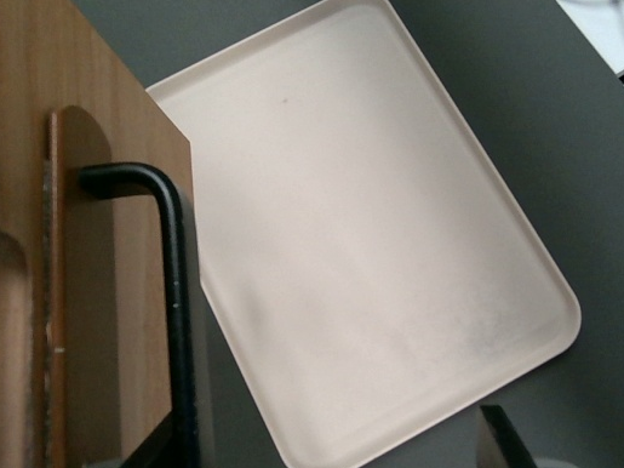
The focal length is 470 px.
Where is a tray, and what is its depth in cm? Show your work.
Position in the image: (383, 285)
Opposite edges: (240, 43), (449, 414)
Span in pixels = √((449 − 240)² + (414 − 43)²) = 426 px
True span ≈ 38.9 cm
Distance = focal length × true span / span in pixels = 470 × 38.9 / 426 = 42.9 cm
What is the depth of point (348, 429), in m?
0.379
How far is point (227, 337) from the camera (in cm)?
39.6
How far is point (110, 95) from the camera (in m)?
0.188
